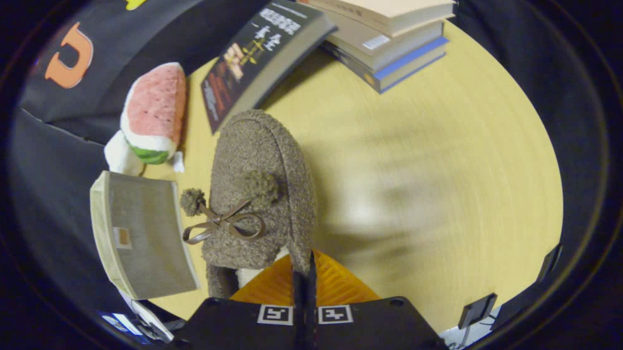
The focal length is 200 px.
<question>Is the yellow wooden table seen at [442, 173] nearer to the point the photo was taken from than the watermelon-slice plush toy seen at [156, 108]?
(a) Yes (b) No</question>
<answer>a</answer>
